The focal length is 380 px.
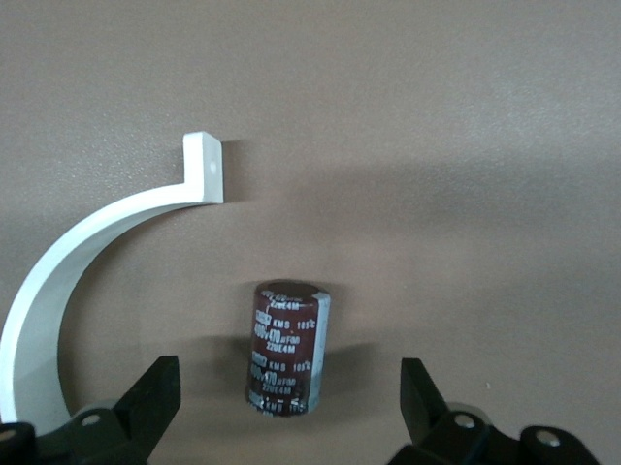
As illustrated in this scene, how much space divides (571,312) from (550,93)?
0.094 metres

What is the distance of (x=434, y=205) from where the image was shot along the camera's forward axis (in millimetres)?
158

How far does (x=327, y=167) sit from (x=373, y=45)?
2.03 inches

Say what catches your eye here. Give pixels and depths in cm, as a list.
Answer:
- white curved bracket (87, 241): 13.8 cm
- capacitor (287, 349): 13.7 cm

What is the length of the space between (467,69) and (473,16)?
0.065 feet

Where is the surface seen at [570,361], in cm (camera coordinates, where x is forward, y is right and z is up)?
(16.7, 11.5, -5.6)

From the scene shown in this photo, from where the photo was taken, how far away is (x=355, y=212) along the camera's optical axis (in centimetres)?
15.8

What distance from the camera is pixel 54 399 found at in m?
0.162

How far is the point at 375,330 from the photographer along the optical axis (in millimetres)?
165

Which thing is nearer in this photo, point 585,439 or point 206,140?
point 206,140

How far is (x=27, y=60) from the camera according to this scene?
0.150 m

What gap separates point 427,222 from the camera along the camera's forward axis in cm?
15.9

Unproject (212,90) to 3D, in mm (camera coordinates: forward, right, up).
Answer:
(152, -41, 59)

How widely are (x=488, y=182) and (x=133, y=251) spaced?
0.153 metres

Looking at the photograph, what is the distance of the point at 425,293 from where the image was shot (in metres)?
0.163

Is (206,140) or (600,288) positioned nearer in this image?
(206,140)

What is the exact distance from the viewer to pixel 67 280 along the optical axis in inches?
5.94
